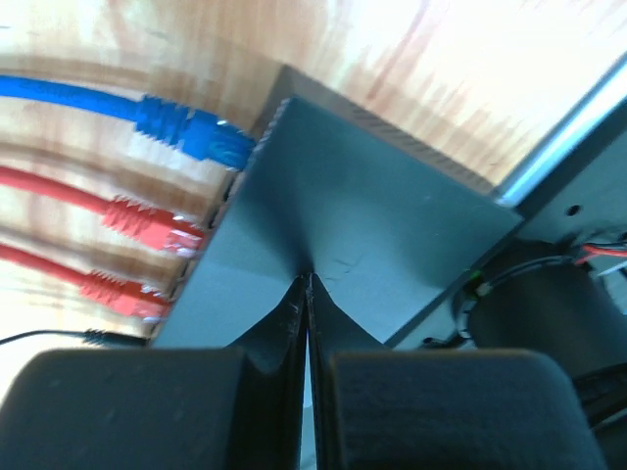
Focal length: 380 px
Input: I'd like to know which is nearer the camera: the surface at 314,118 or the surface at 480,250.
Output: surface at 314,118
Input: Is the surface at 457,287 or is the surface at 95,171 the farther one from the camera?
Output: surface at 457,287
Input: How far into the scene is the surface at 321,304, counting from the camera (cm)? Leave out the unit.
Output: 11.0
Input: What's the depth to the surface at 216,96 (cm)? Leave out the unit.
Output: 12.1
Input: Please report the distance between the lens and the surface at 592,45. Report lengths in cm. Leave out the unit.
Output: 12.4
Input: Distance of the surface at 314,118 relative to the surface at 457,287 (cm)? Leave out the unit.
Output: 10.3
